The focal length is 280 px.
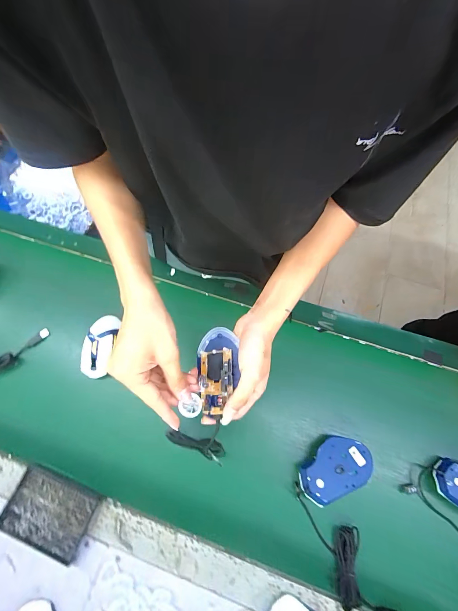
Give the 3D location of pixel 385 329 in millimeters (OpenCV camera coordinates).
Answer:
(323, 49, 569)

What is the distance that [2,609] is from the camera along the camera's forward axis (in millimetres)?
396

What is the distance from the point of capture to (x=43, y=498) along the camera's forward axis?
0.443m

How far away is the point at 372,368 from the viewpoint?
21.61 inches

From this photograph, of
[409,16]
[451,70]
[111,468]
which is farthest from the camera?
[111,468]

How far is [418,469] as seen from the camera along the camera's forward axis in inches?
18.50

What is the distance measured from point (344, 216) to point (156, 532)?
0.549m

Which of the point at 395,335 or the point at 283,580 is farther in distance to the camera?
the point at 395,335

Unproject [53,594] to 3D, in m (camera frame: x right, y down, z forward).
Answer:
(-0.260, 0.426, 0.408)

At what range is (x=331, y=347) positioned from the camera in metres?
0.559

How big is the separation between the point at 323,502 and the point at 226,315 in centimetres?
35.5

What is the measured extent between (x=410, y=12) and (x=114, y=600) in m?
0.687

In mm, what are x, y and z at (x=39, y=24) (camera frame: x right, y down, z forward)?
(-125, -186, 183)

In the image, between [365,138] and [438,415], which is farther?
[438,415]

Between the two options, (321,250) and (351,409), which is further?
(351,409)

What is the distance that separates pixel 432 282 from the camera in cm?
146.5

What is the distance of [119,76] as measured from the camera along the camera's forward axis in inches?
7.17

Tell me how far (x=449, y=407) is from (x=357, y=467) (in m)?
0.233

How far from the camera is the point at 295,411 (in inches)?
19.95

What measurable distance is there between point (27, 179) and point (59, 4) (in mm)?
1008

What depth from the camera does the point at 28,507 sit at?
0.437 m

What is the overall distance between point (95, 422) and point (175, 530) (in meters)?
0.315

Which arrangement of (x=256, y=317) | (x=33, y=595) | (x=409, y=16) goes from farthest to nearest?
(x=33, y=595), (x=256, y=317), (x=409, y=16)
